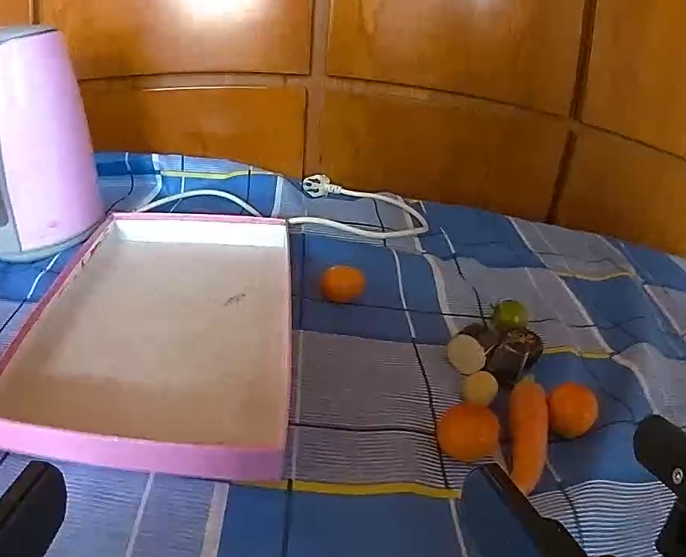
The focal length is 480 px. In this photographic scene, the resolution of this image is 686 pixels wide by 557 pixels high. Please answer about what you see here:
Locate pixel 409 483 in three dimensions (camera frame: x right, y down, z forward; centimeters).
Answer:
(4.1, 11.5, 25.3)

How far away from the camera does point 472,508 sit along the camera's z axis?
0.325ft

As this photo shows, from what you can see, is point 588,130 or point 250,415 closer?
point 250,415

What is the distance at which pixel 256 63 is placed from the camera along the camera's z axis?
0.560 m

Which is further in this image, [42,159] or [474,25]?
[474,25]

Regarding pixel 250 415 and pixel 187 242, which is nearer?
pixel 250 415

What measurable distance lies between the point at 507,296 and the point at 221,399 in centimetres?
31.6

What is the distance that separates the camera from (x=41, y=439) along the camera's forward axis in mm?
208

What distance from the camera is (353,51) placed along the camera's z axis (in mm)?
564

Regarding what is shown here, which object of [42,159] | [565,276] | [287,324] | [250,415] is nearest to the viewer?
[250,415]

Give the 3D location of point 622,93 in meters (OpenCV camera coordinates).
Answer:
(0.444, -0.291, 0.607)

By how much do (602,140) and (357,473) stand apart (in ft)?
2.138

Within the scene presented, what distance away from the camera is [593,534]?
0.739 ft

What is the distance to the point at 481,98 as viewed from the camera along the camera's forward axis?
1.997 feet

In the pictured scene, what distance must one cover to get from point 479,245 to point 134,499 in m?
0.472

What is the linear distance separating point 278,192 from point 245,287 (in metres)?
0.215

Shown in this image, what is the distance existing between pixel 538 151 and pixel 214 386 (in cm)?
58.1

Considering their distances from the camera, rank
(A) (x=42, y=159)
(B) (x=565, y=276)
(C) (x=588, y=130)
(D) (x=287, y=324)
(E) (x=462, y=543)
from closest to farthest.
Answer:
(E) (x=462, y=543) < (D) (x=287, y=324) < (A) (x=42, y=159) < (B) (x=565, y=276) < (C) (x=588, y=130)

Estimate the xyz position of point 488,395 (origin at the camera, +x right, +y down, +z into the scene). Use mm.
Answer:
(104, 80, 318)

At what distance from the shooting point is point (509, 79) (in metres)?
0.596

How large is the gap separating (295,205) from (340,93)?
0.543ft

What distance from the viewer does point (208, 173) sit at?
60.4 centimetres

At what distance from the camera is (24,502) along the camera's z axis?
0.227 feet
